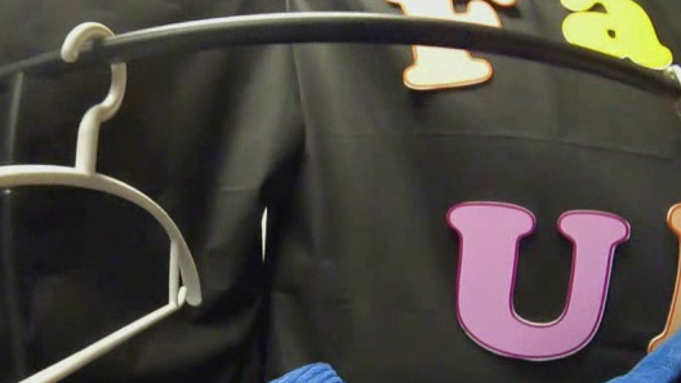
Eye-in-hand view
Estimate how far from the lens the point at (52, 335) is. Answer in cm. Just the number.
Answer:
35.4
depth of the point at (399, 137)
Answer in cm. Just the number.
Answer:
78.4
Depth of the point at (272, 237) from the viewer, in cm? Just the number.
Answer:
84.0
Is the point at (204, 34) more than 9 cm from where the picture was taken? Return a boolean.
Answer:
true
